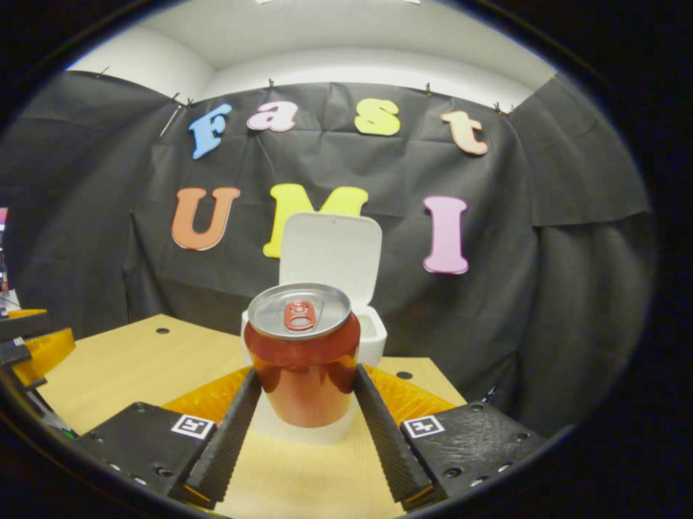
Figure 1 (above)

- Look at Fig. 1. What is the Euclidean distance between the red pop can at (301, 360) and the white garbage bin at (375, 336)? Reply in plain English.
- The distance is about 0.211 m.
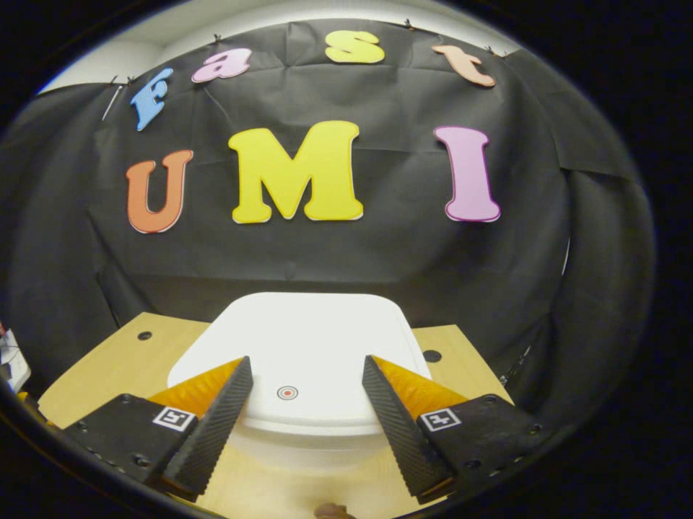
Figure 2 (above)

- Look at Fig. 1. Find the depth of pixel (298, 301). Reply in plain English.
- Looks like 0.118 m.
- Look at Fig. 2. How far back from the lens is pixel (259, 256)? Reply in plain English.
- Pixel (259, 256) sits about 0.582 m away.
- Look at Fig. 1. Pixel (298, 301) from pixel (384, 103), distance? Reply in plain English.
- Roughly 1.086 m in a straight line.
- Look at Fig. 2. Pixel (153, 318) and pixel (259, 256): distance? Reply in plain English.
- Close to 0.533 m.
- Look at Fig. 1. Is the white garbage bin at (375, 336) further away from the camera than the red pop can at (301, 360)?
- yes
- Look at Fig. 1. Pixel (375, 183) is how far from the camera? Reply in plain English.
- It's about 0.782 m away.
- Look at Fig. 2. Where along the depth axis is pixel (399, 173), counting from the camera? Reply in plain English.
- Somewhere near 0.527 m.
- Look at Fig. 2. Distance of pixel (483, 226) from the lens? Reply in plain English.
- Roughly 0.540 m from the viewpoint.
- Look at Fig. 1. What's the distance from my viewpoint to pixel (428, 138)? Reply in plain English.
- Somewhere near 0.775 m.
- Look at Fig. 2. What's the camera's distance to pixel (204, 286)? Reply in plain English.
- 0.593 m.
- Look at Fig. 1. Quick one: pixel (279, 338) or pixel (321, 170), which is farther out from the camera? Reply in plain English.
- It's pixel (321, 170).
